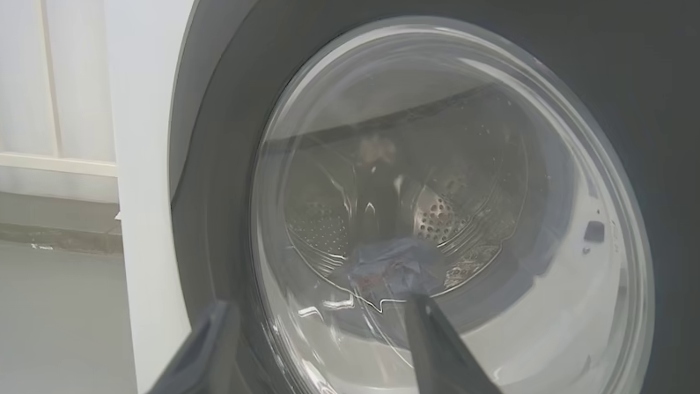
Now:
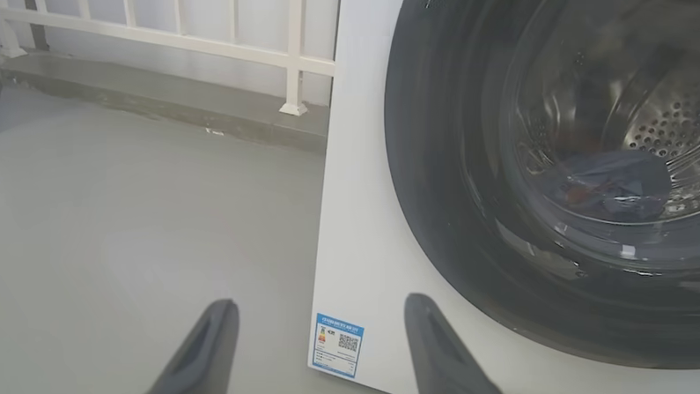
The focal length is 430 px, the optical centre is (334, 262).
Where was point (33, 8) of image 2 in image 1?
out of view
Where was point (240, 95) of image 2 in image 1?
[71, 206]
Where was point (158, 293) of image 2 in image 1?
out of view
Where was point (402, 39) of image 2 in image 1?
[173, 174]
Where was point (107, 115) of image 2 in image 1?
out of view
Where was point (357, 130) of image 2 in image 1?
[153, 250]
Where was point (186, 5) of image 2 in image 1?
[1, 123]
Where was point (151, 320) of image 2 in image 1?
out of view
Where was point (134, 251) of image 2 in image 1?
out of view
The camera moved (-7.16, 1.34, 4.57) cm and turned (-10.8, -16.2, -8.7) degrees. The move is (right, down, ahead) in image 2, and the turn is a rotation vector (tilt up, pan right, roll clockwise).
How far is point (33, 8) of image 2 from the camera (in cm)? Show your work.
Same point in image 1: out of view, so can't triangulate
Estimated depth ≈ 137.0 cm
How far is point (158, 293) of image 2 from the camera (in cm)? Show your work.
Same point in image 1: out of view, so can't triangulate
Estimated depth ≈ 78.3 cm
